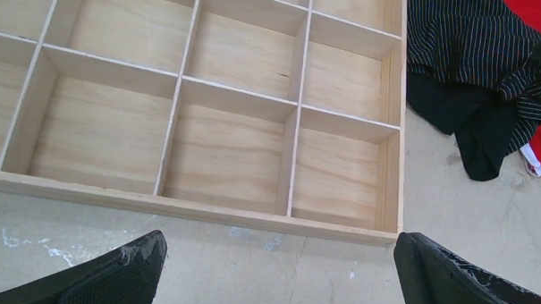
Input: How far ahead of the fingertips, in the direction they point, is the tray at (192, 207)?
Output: 10.6 centimetres
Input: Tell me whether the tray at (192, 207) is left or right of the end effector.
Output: Left
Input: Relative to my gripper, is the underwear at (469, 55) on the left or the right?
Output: Right
